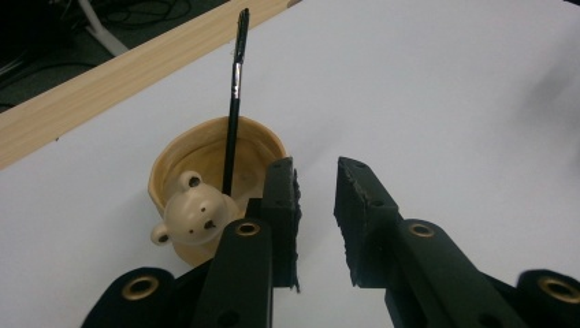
Tell me the distance between the camera and the point at (557, 194). Report lengths in metres. ~0.251 m
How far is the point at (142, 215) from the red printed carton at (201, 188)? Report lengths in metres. I'd need a view that shows the red printed carton, and this one doesn't.
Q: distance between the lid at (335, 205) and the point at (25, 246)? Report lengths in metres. I don't see the lid anywhere in the frame.
Point to the black stick. (235, 96)
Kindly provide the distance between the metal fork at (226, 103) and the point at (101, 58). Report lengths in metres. I'd need a view that shows the metal fork, and this one doesn't.
Distance of the bear cup from the lens? Report lengths in metres. ~0.129 m
